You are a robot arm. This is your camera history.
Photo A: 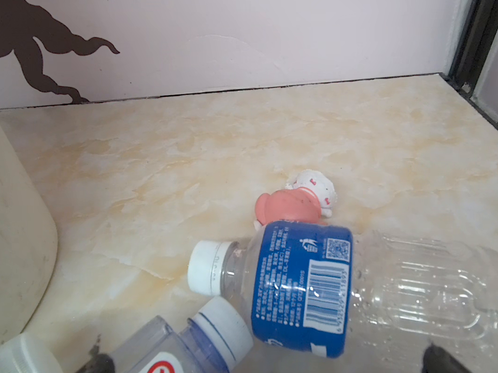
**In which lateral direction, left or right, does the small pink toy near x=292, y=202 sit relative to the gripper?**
right

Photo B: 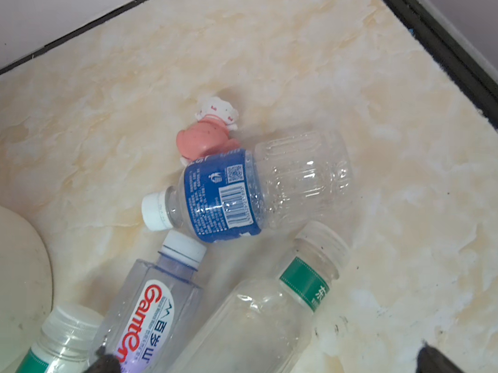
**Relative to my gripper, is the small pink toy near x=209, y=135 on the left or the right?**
left

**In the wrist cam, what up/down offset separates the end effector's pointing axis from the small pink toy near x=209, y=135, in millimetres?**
up: 6

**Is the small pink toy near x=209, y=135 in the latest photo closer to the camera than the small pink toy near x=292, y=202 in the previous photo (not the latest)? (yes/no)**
no

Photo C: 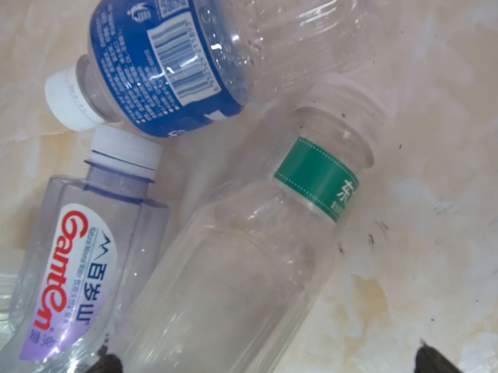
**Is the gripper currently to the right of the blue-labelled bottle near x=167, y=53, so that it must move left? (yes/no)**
yes

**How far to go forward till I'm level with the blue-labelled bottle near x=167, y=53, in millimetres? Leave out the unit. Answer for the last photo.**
73

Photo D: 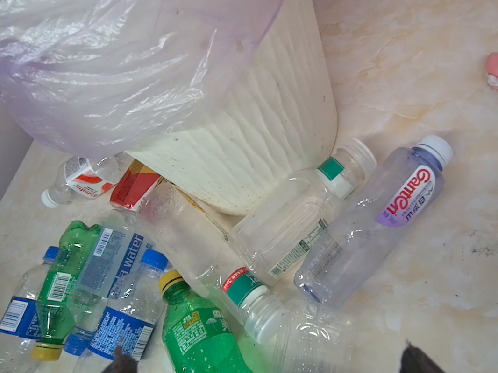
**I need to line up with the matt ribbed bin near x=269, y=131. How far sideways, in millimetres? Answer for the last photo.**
left: 2

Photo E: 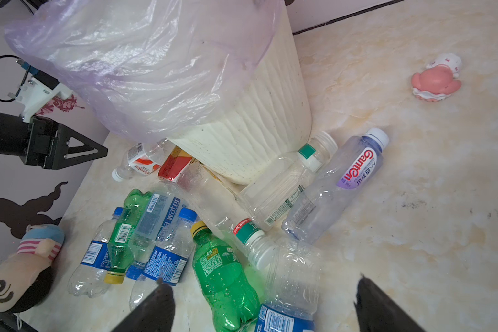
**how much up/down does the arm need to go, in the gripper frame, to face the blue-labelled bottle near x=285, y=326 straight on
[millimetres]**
down: 150

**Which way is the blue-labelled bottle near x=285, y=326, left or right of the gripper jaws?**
right

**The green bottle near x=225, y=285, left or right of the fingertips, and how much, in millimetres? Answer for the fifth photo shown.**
left: 54

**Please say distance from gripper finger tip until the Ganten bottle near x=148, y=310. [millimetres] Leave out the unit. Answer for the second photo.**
148

